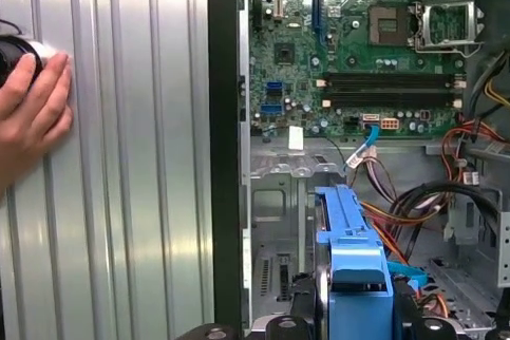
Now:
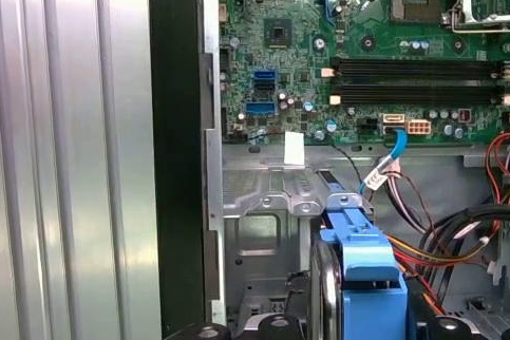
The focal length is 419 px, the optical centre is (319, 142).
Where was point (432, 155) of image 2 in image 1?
[401, 145]
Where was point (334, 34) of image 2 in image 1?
[326, 54]
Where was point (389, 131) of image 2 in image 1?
[367, 126]
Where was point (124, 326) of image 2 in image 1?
[166, 274]
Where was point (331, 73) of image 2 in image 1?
[323, 83]
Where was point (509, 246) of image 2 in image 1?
[456, 212]
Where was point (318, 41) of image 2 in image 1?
[314, 59]
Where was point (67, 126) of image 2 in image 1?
[126, 121]
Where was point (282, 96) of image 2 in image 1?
[287, 100]
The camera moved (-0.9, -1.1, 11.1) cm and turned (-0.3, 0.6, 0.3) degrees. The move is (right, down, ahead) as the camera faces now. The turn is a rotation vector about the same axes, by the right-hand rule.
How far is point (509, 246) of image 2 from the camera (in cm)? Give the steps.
Same point in image 1: (456, 212)
Lens distortion: small
Corrected for the turn = (456, 212) rotated by (0.3, -0.6, -0.3) degrees = (451, 209)
Parallax in x = 451 - 509 = -58 px
Pixels from centre = 451 - 319 = 132 px
Depth = (focal length · move right - pixels from centre · move ahead) / parallax = (419 · (-0.9) - 132 · 11.1) / (-58) = (-377.1 - 1465.2) / (-58) = -1842.3 / (-58) = 31.8 cm
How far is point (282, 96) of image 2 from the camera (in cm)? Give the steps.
Same point in image 1: (287, 100)
Lens distortion: small
Corrected for the turn = (287, 100) rotated by (0.3, -0.6, -0.3) degrees = (282, 98)
Parallax in y = 98 - 96 = 2 px, too small to triangulate
Depth ≈ 32.2 cm
